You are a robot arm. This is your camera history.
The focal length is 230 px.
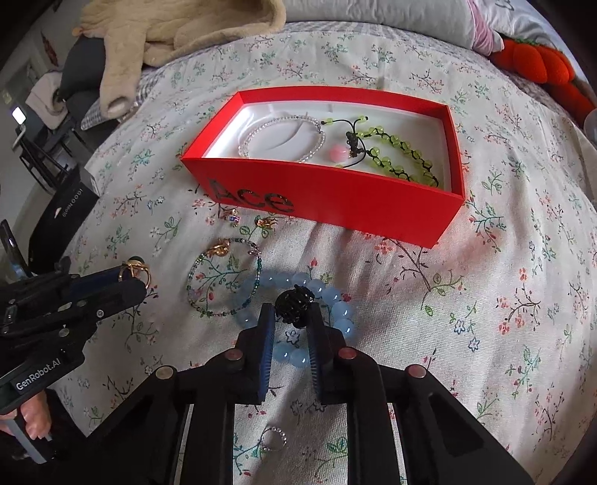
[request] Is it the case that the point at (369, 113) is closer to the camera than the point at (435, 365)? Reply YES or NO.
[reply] NO
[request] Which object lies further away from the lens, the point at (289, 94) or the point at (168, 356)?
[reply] point at (289, 94)
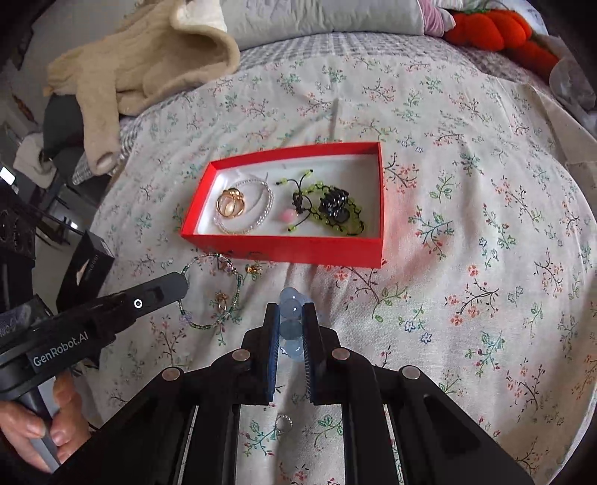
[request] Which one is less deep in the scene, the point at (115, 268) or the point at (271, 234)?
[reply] point at (271, 234)
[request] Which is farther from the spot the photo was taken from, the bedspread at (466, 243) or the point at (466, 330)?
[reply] bedspread at (466, 243)
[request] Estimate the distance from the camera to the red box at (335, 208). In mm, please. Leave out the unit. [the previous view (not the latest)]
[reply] 137
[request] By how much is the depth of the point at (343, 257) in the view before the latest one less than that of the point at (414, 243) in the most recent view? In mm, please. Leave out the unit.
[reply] 35
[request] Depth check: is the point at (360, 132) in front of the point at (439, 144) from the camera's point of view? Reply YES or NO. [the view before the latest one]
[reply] NO
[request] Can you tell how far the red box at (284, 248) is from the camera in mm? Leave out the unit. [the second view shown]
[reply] 183
